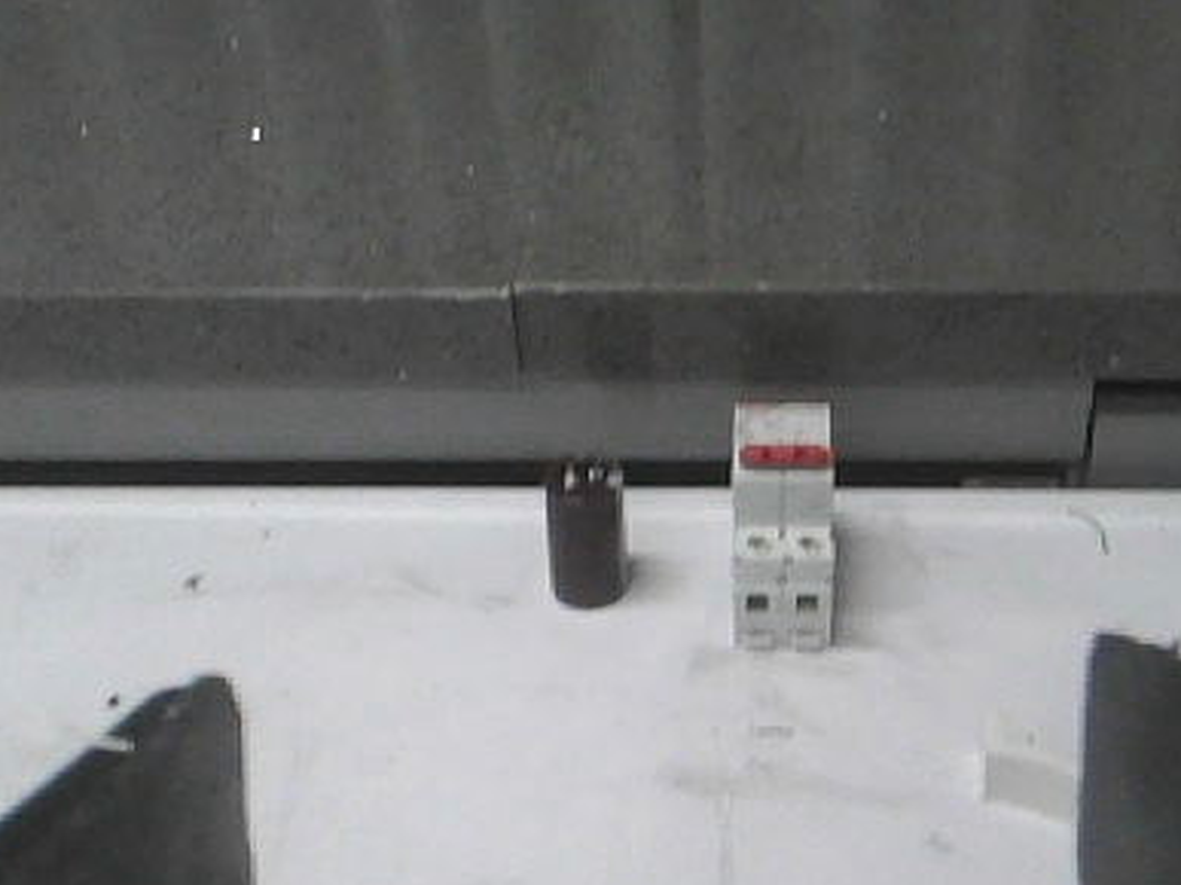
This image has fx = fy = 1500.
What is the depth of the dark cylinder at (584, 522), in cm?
58.7
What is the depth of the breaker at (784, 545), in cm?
53.5
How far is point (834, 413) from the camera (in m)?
0.61
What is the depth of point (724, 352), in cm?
58.2
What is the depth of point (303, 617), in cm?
56.8
